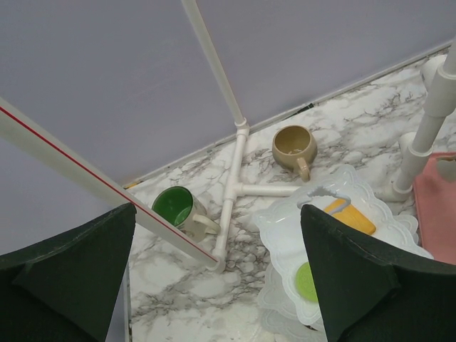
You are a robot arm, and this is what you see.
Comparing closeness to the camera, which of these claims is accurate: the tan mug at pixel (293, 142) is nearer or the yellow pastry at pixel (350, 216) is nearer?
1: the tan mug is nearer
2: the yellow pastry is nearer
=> 2
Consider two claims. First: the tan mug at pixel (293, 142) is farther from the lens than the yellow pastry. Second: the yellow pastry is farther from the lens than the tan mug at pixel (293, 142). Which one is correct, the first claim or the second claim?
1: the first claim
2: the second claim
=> 1
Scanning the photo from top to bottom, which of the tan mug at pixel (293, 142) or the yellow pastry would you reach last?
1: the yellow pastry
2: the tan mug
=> 1
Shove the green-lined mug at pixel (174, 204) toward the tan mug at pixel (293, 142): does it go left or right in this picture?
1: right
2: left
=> 1
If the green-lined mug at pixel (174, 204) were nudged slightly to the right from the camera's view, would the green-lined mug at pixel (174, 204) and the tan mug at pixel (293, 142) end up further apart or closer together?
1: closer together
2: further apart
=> 1
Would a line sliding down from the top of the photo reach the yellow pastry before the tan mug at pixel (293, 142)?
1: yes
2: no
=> 2
